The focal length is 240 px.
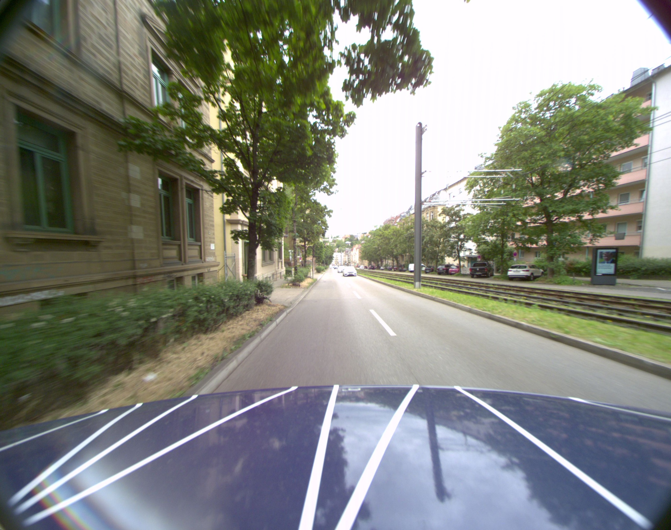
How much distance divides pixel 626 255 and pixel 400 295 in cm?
2570

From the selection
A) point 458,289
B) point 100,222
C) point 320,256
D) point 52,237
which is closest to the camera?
point 52,237

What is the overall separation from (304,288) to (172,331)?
1254 cm

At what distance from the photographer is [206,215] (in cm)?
1043

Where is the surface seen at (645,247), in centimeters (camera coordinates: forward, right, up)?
(1969, 2579, 172)

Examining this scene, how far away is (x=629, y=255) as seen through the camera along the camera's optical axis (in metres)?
21.9

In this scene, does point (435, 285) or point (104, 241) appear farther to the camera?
point (435, 285)

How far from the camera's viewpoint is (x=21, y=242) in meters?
3.94

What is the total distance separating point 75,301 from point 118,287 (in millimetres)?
996

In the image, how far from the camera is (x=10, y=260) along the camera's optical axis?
392 centimetres

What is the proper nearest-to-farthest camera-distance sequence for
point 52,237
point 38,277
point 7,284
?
point 7,284 < point 38,277 < point 52,237

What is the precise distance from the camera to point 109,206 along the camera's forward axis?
5693 millimetres

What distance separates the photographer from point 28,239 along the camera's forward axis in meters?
4.34

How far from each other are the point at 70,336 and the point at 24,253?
367 centimetres

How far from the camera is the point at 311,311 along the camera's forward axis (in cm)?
879

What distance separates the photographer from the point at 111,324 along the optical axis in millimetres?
2555

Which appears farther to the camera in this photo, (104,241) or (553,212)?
(553,212)

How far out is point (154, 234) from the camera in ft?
23.0

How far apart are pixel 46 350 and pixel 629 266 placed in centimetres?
3084

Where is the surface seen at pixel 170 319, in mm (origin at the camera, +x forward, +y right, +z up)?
(3362, -2373, -736)

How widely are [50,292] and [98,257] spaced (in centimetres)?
125

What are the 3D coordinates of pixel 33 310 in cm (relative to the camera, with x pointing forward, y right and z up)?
(429, -553, -79)

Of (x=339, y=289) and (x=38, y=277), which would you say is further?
(x=339, y=289)
